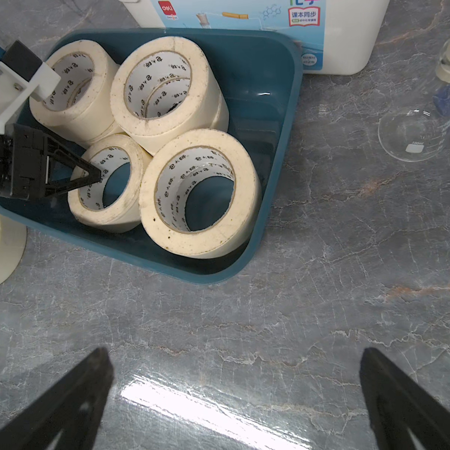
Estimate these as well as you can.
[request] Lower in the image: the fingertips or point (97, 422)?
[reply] point (97, 422)
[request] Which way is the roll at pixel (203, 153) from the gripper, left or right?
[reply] left
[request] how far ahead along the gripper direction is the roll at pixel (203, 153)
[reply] about 189 mm
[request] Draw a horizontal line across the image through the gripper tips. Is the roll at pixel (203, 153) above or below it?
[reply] above
